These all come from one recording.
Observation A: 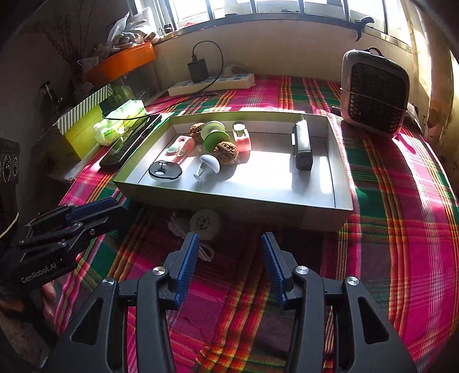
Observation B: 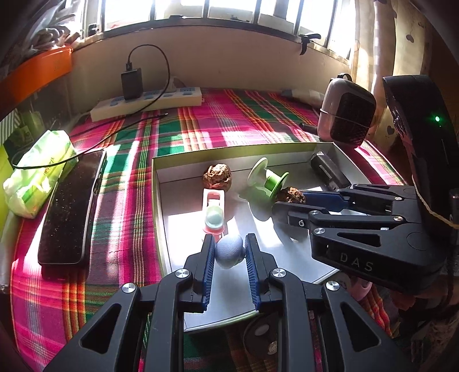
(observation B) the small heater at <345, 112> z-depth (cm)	24
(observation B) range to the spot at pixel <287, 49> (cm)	38
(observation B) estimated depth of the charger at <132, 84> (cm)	28
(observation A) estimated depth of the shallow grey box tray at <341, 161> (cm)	14
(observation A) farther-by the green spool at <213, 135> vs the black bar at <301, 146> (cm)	3
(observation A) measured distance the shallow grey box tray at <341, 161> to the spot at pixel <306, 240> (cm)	8
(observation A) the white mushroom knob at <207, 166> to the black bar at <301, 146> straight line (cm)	10
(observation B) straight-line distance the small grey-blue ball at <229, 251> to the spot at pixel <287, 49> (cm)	58
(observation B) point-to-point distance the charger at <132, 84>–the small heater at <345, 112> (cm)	42
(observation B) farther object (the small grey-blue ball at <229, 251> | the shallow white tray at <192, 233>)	shallow white tray
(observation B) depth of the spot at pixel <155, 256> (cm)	13
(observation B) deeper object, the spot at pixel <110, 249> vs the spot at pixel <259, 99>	spot at pixel <259, 99>
